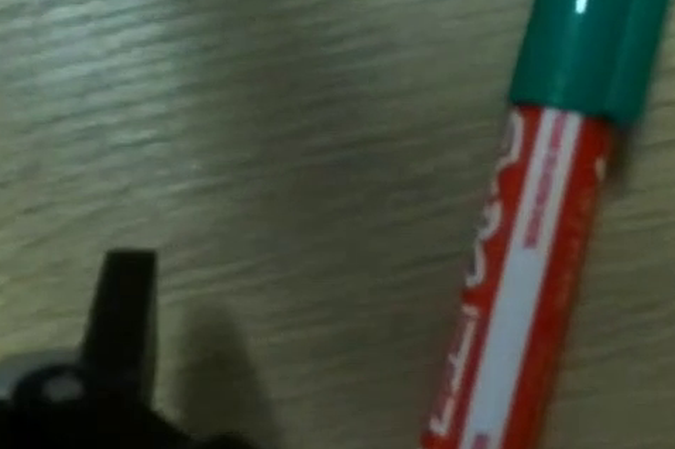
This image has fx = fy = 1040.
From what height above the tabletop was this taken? 7.3 inches
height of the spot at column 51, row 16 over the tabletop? 0.0 inches
